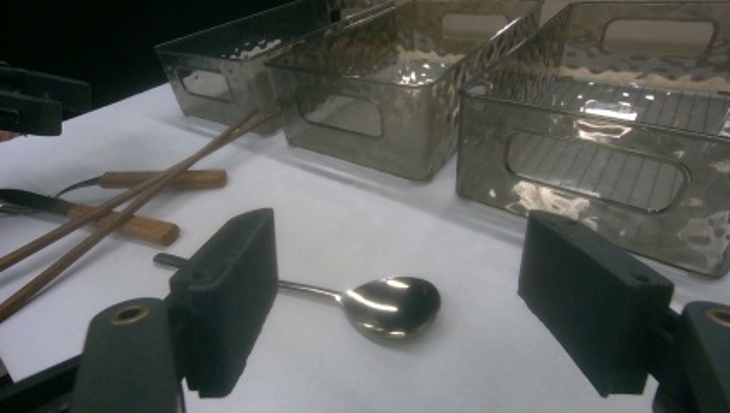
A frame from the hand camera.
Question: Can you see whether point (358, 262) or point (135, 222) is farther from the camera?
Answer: point (135, 222)

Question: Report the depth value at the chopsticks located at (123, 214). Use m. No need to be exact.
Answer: 0.27 metres

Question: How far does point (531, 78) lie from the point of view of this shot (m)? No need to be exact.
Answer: 0.33 metres

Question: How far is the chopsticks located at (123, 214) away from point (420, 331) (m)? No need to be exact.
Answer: 0.23 metres

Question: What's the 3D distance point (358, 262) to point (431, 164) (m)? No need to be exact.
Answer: 0.10 metres

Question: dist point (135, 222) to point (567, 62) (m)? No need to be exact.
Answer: 0.44 metres

